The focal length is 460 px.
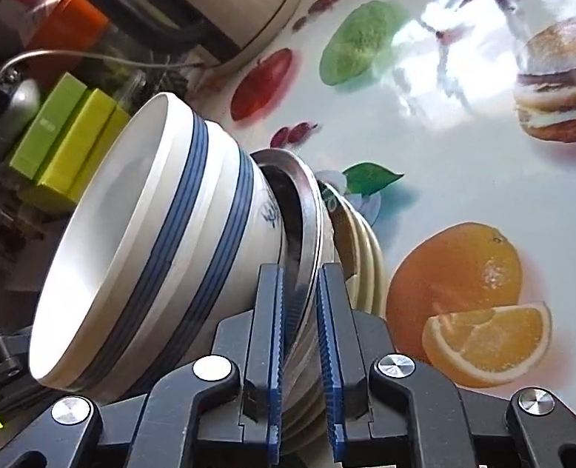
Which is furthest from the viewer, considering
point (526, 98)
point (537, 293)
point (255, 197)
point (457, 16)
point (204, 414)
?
point (457, 16)

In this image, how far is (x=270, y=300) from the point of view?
10.9 cm

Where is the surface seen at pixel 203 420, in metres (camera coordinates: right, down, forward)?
(-0.015, 0.034, 0.076)

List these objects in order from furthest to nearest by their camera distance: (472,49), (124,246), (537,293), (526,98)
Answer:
(472,49), (526,98), (537,293), (124,246)

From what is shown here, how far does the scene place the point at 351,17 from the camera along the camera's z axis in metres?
0.35

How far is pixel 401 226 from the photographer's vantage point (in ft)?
0.72

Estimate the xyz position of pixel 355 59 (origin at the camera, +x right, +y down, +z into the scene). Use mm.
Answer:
(50, -127, 315)

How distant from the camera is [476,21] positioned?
9.42 inches

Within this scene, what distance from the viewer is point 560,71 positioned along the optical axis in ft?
0.60

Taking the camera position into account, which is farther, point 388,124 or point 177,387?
point 388,124

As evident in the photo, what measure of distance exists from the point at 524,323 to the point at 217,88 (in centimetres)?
42.5

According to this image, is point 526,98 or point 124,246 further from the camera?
point 526,98

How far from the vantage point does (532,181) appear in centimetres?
17.5

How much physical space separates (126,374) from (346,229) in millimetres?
113

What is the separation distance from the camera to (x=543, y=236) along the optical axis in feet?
0.53

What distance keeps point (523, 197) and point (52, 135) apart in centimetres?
54.6

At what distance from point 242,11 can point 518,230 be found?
367 millimetres

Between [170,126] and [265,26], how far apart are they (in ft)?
1.23

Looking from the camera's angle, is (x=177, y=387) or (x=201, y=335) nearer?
(x=177, y=387)

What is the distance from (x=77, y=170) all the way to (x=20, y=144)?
0.291 ft

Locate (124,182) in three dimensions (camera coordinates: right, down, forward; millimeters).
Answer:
(-68, -20, 180)

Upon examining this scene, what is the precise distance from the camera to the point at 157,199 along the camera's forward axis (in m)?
0.10

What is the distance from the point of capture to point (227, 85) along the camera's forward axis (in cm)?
46.8
